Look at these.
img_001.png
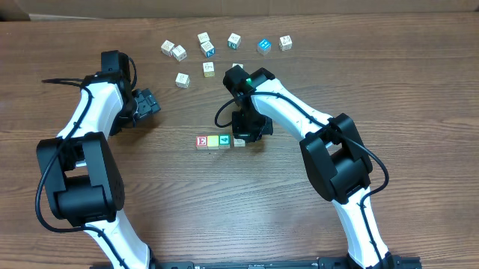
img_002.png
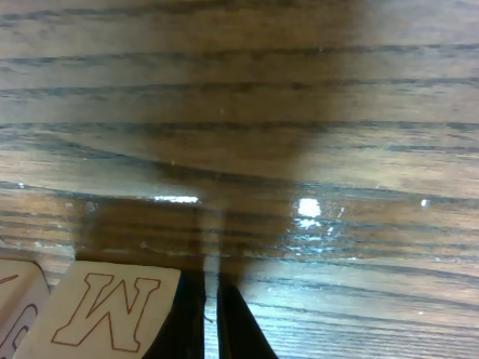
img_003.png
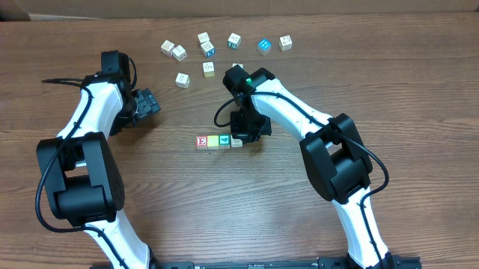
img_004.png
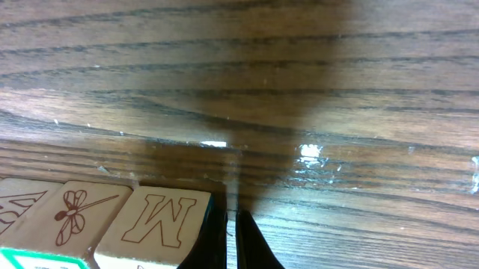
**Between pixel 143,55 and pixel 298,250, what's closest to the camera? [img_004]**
Pixel 143,55

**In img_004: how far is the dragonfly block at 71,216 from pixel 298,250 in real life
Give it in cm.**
9.2 cm

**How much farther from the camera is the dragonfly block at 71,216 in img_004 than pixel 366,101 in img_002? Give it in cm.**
2.1 cm

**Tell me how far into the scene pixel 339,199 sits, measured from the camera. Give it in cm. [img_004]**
8.7 cm

